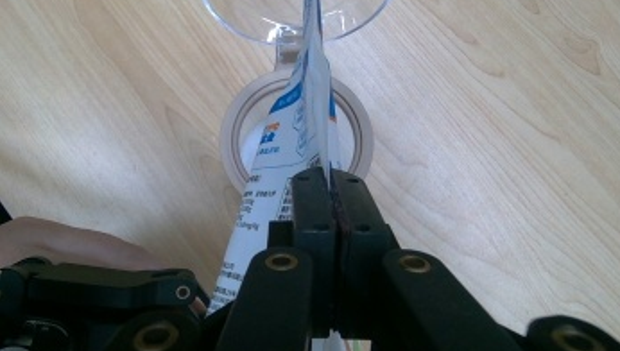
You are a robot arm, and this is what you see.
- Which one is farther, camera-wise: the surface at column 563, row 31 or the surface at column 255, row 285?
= surface at column 563, row 31
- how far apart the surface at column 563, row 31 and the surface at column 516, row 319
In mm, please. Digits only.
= 229
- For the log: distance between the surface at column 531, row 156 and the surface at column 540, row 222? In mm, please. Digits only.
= 51
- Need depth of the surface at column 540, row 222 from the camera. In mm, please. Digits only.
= 300
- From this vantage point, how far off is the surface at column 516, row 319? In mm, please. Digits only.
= 289
